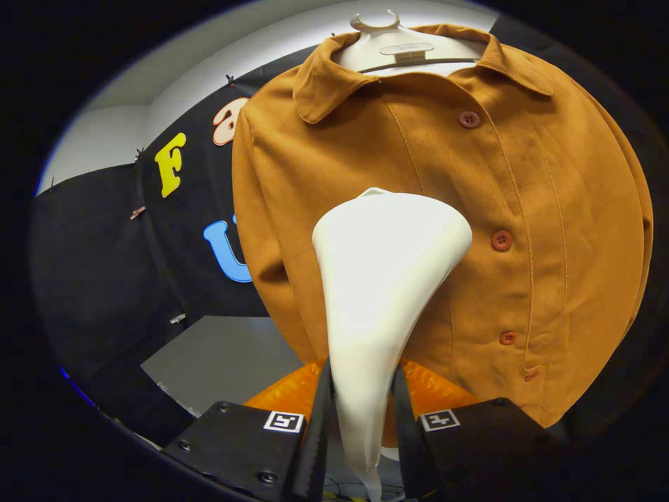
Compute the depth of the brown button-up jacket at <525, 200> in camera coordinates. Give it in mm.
117

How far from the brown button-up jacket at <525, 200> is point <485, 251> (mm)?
56

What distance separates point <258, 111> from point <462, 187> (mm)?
221

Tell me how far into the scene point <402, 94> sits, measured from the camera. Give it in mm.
125

